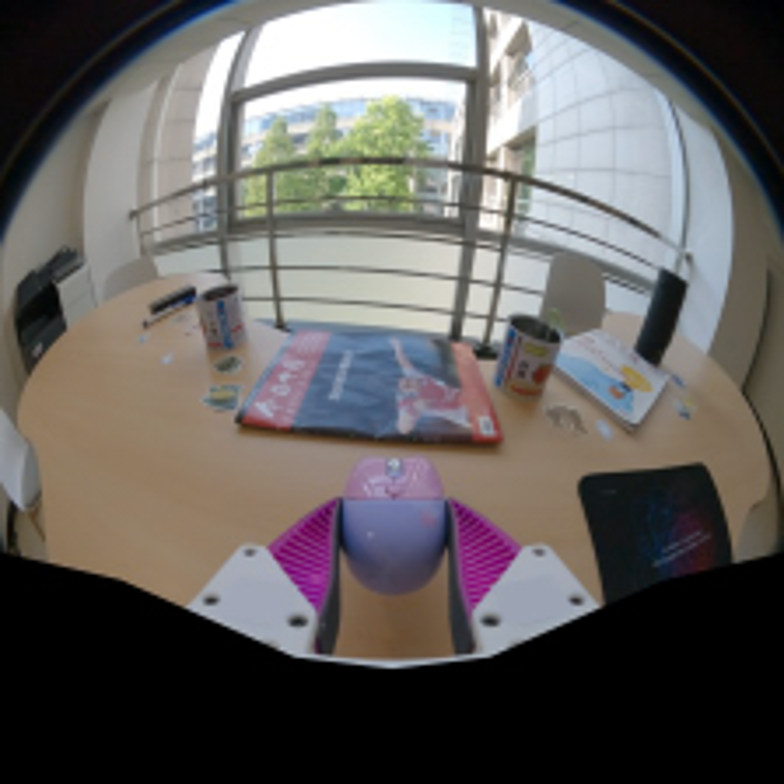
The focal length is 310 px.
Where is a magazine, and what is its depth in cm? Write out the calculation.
Pixel: (365, 386)
Edges: (258, 382), (485, 389)
Apparent span = √((485 - 258)² + (389 - 382)²) = 227 px
Physical span ≈ 27.8 cm
Distance = focal length × physical span / apparent span = 310 × 27.8 / 227 = 38.0 cm
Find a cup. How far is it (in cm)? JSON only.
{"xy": [530, 351], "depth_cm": 31.9}
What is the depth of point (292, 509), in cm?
22.9
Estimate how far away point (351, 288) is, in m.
1.749
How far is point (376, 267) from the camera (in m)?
1.643
